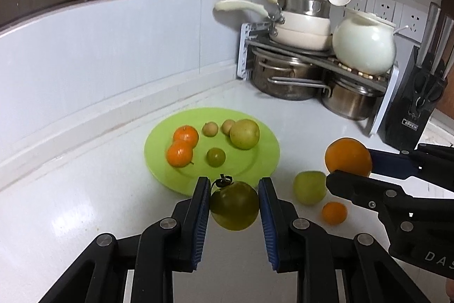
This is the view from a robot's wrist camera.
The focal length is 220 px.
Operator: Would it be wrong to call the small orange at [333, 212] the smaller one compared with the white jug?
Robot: no
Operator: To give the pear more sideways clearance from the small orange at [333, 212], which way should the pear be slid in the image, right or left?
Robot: left
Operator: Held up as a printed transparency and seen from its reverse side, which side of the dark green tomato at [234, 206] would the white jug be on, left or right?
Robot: left
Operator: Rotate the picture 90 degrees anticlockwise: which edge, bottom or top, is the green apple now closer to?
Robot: top
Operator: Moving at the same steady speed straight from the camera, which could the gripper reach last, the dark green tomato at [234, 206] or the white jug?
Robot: the white jug
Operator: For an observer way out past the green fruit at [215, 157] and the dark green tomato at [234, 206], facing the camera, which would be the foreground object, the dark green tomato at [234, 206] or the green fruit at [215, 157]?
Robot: the green fruit
